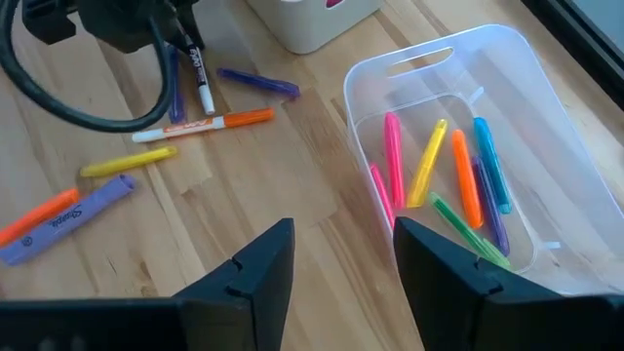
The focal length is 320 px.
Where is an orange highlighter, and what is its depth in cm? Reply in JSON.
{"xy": [460, 147], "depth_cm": 28.1}
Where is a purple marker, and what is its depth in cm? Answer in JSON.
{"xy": [484, 184], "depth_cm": 27.6}
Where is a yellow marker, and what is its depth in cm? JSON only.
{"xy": [419, 188], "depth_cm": 27.6}
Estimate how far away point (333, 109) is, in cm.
30.6
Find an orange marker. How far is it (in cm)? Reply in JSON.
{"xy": [44, 213], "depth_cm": 28.3}
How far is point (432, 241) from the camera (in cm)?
8.5
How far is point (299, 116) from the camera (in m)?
0.30
